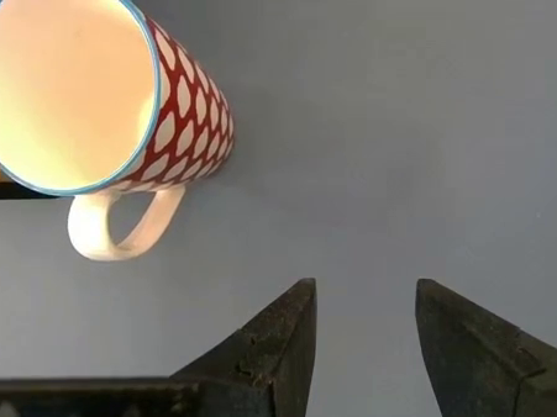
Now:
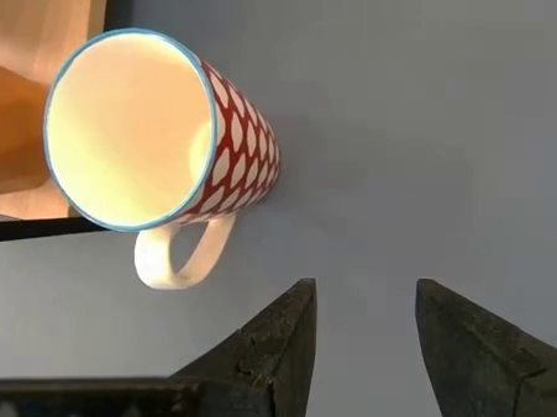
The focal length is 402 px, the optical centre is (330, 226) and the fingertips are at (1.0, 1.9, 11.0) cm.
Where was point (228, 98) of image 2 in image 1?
[176, 60]
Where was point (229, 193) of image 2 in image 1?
[174, 161]
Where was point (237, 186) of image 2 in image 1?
[184, 155]
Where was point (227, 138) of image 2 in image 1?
[173, 102]
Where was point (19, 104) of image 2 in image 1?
out of view
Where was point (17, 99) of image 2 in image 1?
out of view
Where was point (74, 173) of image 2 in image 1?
[0, 131]
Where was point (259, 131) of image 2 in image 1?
[211, 99]
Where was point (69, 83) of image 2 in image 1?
out of view
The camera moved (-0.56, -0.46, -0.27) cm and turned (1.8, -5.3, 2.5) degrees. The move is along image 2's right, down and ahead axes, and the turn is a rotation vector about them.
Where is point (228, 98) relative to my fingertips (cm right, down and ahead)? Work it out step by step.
Same point in image 1: (176, 60)
Lens distortion: small
With the camera's turn undone = (176, 60) rotated by (-1.8, 5.3, -2.5) degrees = (212, 85)
Disparity in x = 212 - 228 = -16 px
Pixels from centre = 212 - 330 = -118 px
Depth = (focal length * move right - pixels from centre * move ahead) / disparity = (402 * (-0.56) - (-118) * (-0.27)) / (-16) = (-225.12 - 31.86) / (-16) = -256.98 / (-16) = 16.1 cm
Right of the camera = (x - centre x) * depth / focal length = (228 - 330) * 16.1 / 402 = -4.1 cm
Down from the camera = (y - centre y) * depth / focal length = (98 - 226) * 16.1 / 402 = -5.1 cm
From the fingertips = (right, down, depth) - fingertips = (-4.1, -5.1, 16.1) - (1.0, 1.9, 11.0) = (-5.1, -7.0, 5.1) cm
Between the fingers? no
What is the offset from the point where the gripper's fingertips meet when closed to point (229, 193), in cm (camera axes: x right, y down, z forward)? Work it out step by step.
Same point in image 1: (174, 161)
Lens distortion: small
With the camera's turn undone = (174, 161) rotated by (-1.8, 5.3, -2.5) degrees = (214, 182)
Disparity in x = 214 - 229 = -15 px
Pixels from centre = 214 - 330 = -116 px
Depth = (focal length * move right - pixels from centre * move ahead) / disparity = (402 * (-0.56) - (-116) * (-0.27)) / (-15) = (-225.12 - 31.32) / (-15) = -256.44 / (-15) = 17.1 cm
Right of the camera = (x - centre x) * depth / focal length = (229 - 330) * 17.1 / 402 = -4.3 cm
Down from the camera = (y - centre y) * depth / focal length = (193 - 226) * 17.1 / 402 = -1.4 cm
From the fingertips = (right, down, depth) - fingertips = (-4.3, -1.4, 17.1) - (1.0, 1.9, 11.0) = (-5.3, -3.3, 6.1) cm
Between the fingers? no
